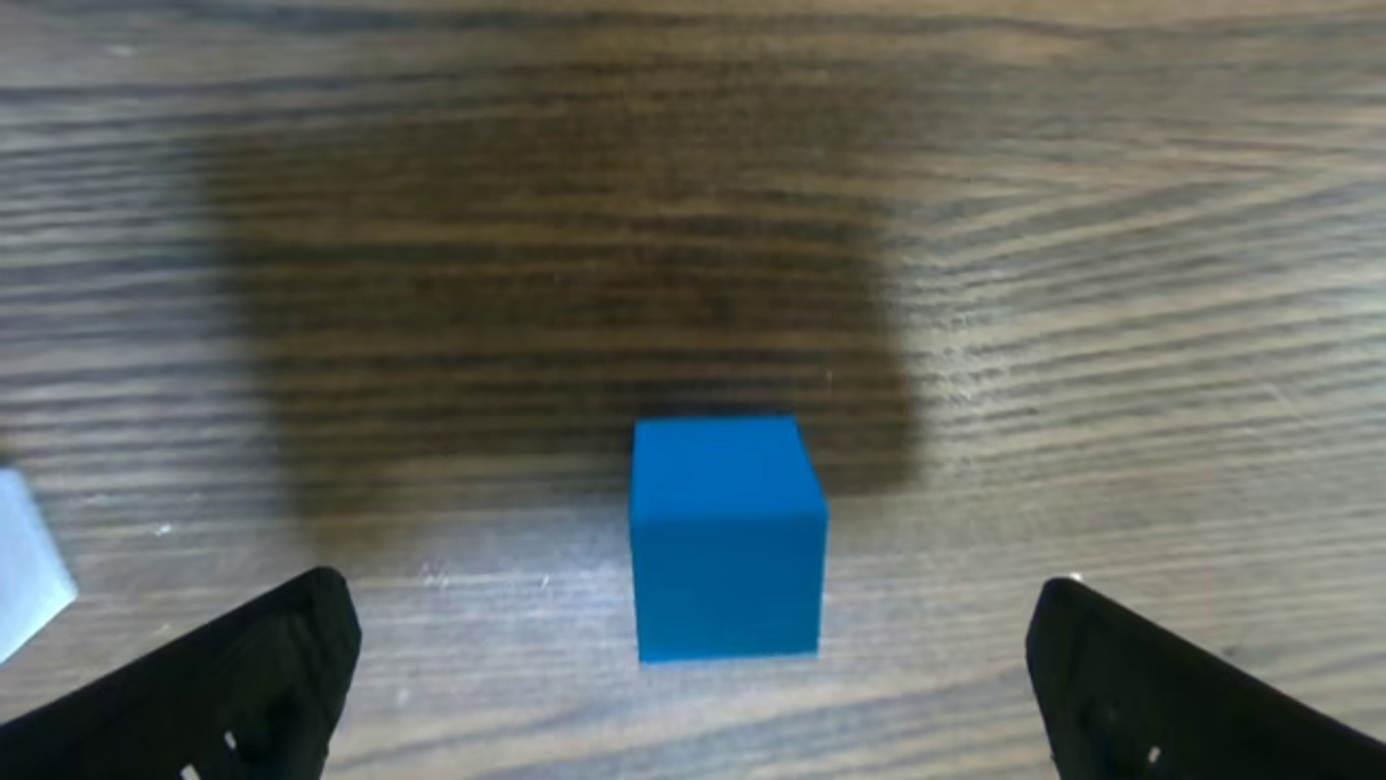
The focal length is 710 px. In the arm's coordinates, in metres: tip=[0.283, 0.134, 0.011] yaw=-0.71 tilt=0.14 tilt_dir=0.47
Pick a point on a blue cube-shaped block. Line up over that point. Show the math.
Blue cube-shaped block: at (728, 508)
Spot straight below the gripper: (692, 615)
Gap right in the image ~ 0.004 m
Gap up in the image ~ 0.018 m
Image right, in the arm's axes = (cos(yaw), sin(yaw)) = (cos(-0.71), sin(-0.71)) = (0.758, -0.652)
Image up, in the arm's axes = (-sin(yaw), cos(yaw)) = (0.652, 0.758)
Move = gap right * image right + gap up * image up = 0.004 * (0.758, -0.652) + 0.018 * (0.652, 0.758) = (0.015, 0.011) m
Target = tip + move = (0.283, 0.134) + (0.015, 0.011) = (0.298, 0.145) m
Length of the move = sqrt(0.015**2 + 0.011**2) = 0.019 m
Lined up already (within 0.02 m)? 0.019 < 0.02, so yes
